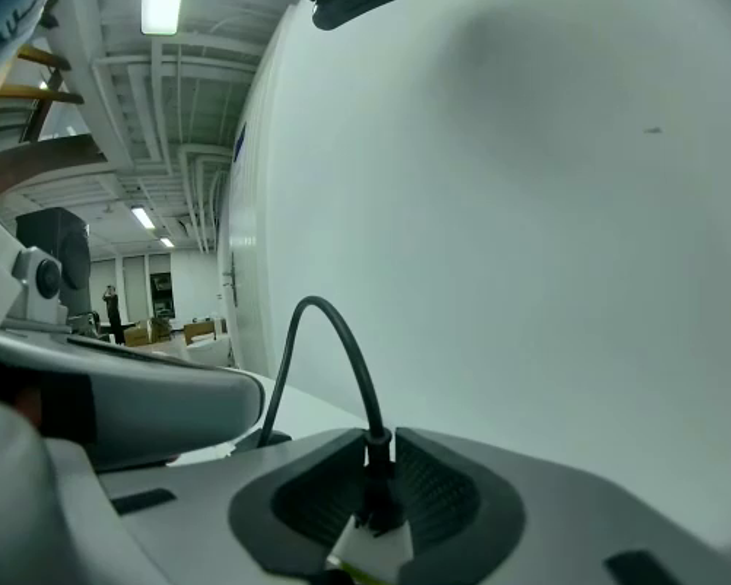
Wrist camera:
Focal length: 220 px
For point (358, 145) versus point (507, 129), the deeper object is point (358, 145).
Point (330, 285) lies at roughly 28.5 cm from the camera.
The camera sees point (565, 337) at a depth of 9.5 cm.
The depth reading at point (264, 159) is 56.4 cm.
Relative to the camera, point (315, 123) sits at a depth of 32.3 cm.
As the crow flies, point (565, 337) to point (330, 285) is 24.9 cm.
